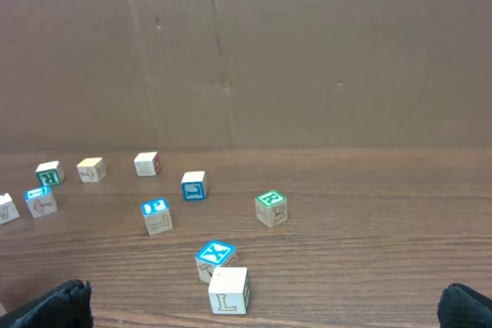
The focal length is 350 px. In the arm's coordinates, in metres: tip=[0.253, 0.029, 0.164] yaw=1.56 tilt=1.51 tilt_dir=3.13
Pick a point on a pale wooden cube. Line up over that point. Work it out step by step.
Pale wooden cube: pixel (229, 285)
Going straight down, the gripper lands: below the image
Gap right in the image ~ -0.050 m
Gap up in the image ~ 0.150 m
Image right, in the arm's axes = (cos(yaw), sin(yaw)) = (cos(1.56), sin(1.56)) = (0.011, 1.000)
Image up, in the arm's axes = (-sin(yaw), cos(yaw)) = (-1.000, 0.011)
Move = gap right * image right + gap up * image up = -0.050 * (0.011, 1.000) + 0.150 * (-1.000, 0.011) = (-0.151, -0.048) m
Goal = tip + move = (0.253, 0.029) + (-0.151, -0.048) = (0.102, -0.019) m
Distance to move = sqrt((-0.151)**2 + (-0.048)**2) = 0.158 m
Lined up before moving (within 0.02 m)? 0.158 >= 0.02, so no
